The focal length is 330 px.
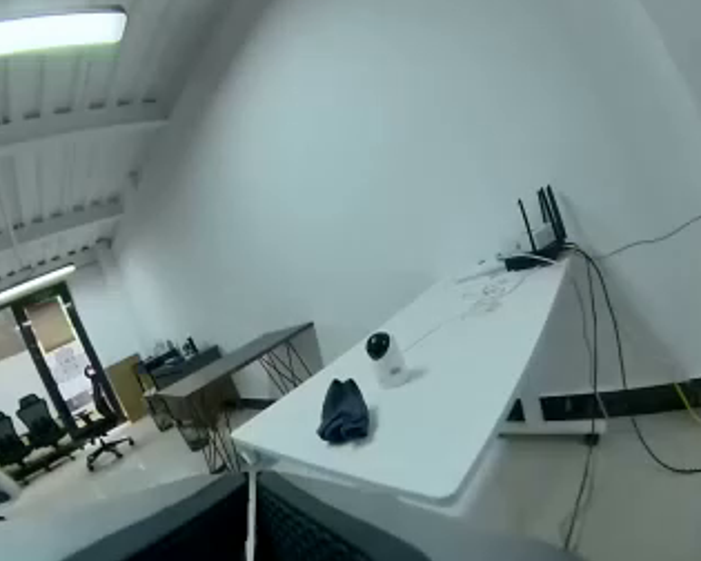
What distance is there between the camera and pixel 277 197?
1882mm

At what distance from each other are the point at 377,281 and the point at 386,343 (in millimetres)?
1064

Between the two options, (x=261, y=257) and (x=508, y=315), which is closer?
(x=508, y=315)

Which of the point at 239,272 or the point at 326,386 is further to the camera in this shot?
the point at 239,272

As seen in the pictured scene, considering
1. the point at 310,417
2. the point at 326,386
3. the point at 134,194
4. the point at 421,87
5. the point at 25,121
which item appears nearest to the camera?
the point at 310,417

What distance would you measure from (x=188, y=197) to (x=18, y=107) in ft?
4.383

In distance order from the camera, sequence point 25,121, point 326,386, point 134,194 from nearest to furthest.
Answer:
1. point 326,386
2. point 25,121
3. point 134,194

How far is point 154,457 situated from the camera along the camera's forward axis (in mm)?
2605

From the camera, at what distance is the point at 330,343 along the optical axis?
2.043 m

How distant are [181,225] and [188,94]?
1.038m

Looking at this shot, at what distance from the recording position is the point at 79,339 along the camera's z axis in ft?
10.944

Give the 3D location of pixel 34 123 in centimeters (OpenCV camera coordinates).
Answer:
(-196.7, -111.5, 151.7)

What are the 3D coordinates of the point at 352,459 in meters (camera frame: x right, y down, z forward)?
(0.013, 0.283, 0.502)

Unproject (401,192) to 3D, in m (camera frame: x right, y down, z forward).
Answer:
(0.226, -0.379, 1.491)

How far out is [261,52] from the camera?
158.2 centimetres

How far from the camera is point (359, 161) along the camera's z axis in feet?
5.070

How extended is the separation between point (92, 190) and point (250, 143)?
1.964m

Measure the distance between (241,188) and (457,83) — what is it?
1.367 meters

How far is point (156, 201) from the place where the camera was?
2636 millimetres

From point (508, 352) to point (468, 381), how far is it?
9.8 cm

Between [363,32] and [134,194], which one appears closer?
[363,32]

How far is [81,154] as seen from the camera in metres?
2.045

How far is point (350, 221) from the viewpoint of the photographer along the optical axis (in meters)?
1.690
